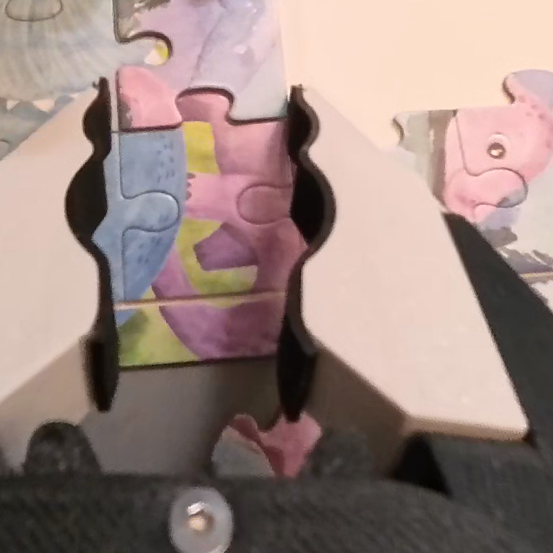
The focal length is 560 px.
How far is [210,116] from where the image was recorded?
14.9cm

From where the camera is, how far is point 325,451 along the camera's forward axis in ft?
0.216

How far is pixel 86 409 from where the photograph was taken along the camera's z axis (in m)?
0.080

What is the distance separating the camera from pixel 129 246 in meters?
0.147

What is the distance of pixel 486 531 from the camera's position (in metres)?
0.059

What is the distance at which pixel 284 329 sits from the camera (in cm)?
8.1

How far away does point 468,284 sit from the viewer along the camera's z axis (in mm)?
85

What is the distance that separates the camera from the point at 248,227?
15.1cm

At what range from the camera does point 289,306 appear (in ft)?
0.263
